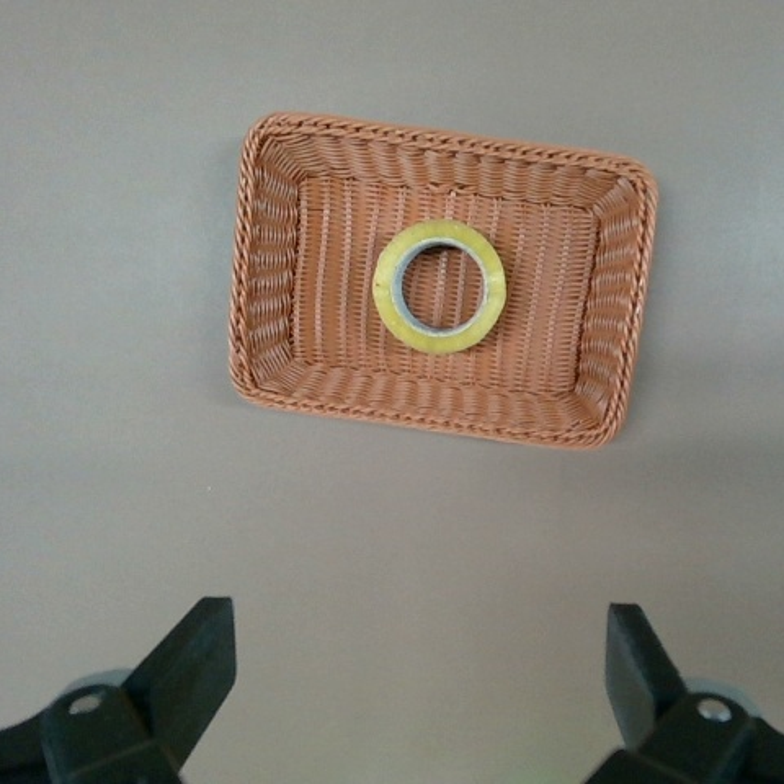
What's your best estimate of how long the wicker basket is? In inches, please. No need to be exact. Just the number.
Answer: 14
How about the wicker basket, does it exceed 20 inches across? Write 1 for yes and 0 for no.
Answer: 0
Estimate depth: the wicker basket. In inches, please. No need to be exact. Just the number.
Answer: 23
